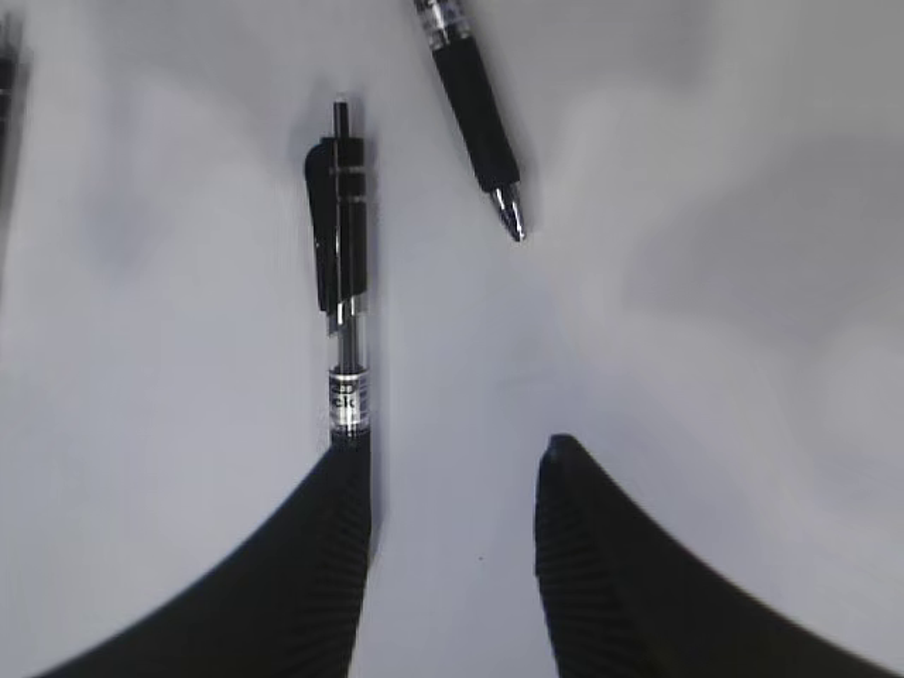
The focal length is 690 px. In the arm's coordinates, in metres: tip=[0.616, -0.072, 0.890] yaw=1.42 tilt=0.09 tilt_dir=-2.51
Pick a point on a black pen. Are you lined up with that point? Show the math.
Black pen: pixel (456, 55)
Going straight down, the gripper lands at: (461, 295)
Gap right in the image ≈ -0.002 m
Gap up in the image ≈ 0.064 m
Image right, in the arm's axes = (cos(yaw), sin(yaw)) = (cos(1.42), sin(1.42)) = (0.150, 0.989)
Image up, in the arm's axes = (-sin(yaw), cos(yaw)) = (-0.989, 0.150)
Move = gap right × image right + gap up × image up = -0.002 × (0.150, 0.989) + 0.064 × (-0.989, 0.150) = (-0.064, 0.008) m
Target = tip + move = (0.616, -0.072) + (-0.064, 0.008) = (0.552, -0.064) m
Distance to move = √((-0.064)² + 0.008²) = 0.064 m
Lined up (within 0.02 m)? 0.064 ≥ 0.02, so no
